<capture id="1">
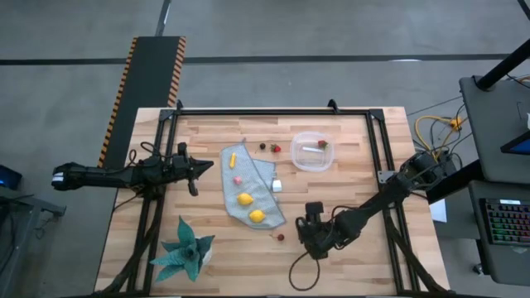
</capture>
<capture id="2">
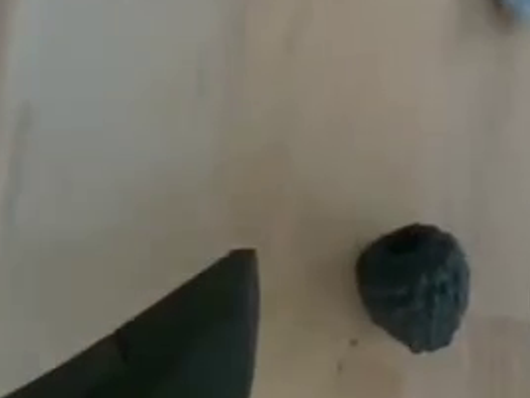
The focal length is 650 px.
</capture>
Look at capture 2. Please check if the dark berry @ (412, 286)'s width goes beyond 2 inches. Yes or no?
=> no
